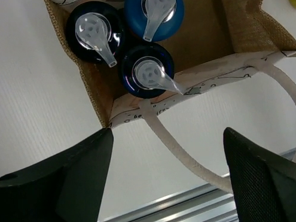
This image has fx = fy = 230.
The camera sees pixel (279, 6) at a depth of 349 mm.
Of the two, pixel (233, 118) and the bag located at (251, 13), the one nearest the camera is the bag located at (251, 13).
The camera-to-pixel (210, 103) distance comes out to 381 mm.
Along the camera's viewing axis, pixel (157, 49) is 220 mm out.
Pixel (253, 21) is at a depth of 230 mm.
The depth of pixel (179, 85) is 188 mm.
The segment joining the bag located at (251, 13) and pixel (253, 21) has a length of 15 mm.
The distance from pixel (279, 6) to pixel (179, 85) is 284 mm.
